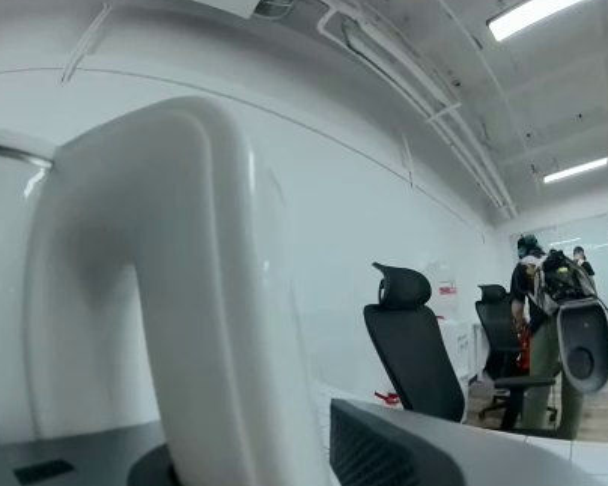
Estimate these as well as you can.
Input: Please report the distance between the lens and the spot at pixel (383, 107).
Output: 2.14 m
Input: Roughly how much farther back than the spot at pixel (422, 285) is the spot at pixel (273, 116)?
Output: 0.45 m
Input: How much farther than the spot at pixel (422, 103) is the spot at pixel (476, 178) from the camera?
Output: 0.93 m
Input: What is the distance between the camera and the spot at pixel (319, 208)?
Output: 1.25 m
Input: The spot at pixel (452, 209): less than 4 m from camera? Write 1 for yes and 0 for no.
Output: 1
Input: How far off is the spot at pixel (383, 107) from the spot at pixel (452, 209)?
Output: 1.42 m
